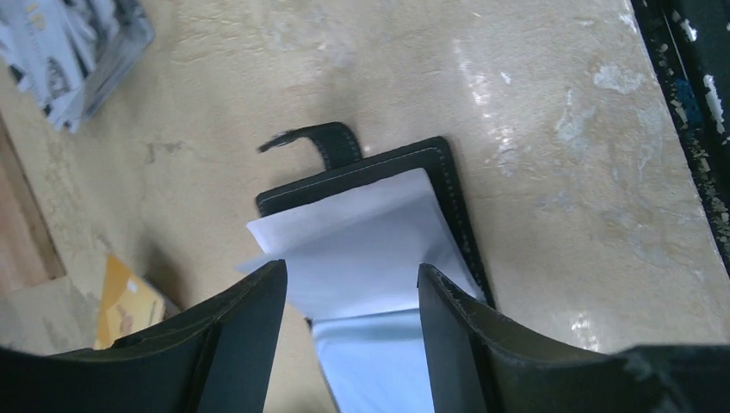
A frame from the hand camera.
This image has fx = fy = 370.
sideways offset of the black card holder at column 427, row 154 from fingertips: right by 3 centimetres
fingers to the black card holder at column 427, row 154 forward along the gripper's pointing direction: 4 centimetres
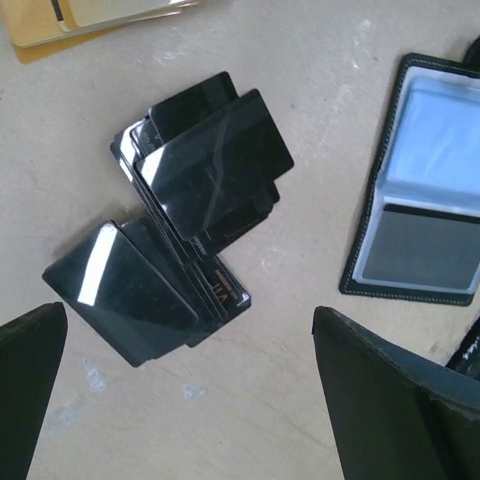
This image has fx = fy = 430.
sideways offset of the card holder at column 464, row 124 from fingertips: right by 16 centimetres
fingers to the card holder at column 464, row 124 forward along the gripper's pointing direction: 15 centimetres
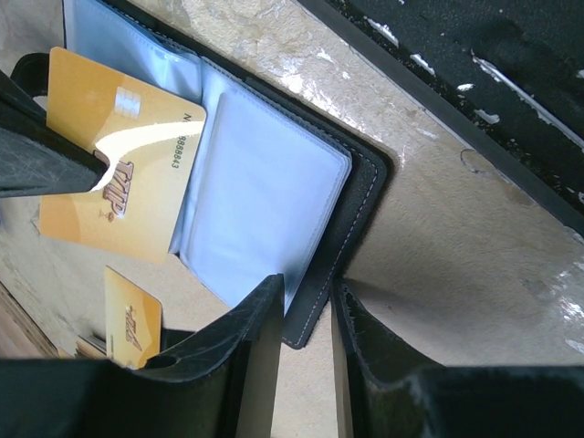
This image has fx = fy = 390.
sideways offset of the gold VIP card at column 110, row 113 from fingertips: left by 7 centimetres
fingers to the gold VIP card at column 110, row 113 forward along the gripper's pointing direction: 5 centimetres
